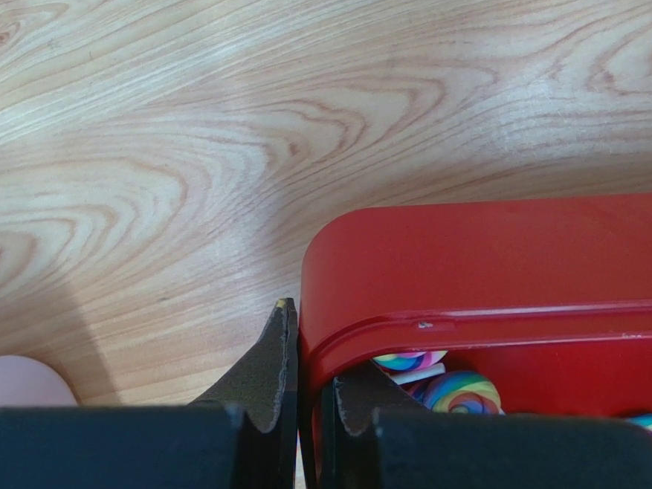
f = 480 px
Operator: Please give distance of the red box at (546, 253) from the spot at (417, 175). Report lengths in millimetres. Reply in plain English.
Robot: The direct distance between the red box at (546, 253) and the spot at (417, 175) works out to 76 millimetres.
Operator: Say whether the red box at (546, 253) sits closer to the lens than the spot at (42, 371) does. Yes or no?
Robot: Yes
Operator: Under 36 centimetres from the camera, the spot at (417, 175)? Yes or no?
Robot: Yes
